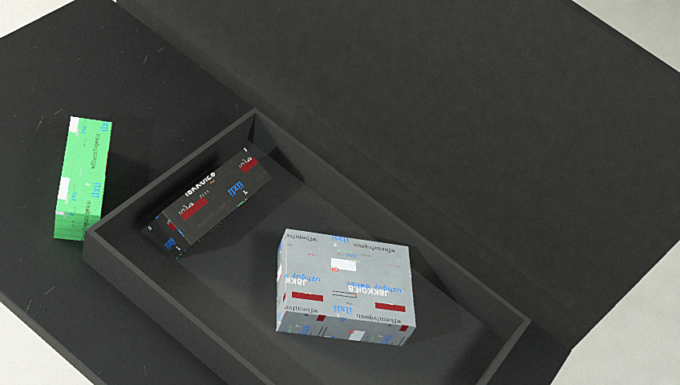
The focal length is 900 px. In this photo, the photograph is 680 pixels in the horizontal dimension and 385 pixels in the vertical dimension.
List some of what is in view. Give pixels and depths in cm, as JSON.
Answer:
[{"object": "box", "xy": [82, 178], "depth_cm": 139.0}]

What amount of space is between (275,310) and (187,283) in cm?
14.5

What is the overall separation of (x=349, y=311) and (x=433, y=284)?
21.9 cm

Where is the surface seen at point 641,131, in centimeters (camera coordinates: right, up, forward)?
(44.5, 9.0, 132.5)

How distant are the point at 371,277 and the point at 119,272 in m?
0.394

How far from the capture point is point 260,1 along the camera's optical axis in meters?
1.634

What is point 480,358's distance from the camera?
147.7 centimetres

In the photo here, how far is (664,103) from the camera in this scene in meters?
1.279

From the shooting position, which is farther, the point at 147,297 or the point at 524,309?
the point at 524,309

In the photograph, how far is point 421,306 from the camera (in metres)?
1.509

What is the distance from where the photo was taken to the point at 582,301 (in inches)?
61.84

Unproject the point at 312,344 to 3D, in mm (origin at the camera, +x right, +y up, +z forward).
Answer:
(-43, -238, 1403)

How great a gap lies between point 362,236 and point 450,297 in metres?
0.184

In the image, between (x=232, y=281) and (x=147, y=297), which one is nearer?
(x=147, y=297)

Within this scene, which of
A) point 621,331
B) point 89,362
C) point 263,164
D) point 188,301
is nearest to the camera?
point 89,362

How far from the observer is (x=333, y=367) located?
1389mm

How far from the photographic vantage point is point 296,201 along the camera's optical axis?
1.573 meters

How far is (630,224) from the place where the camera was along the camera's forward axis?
142.5 cm
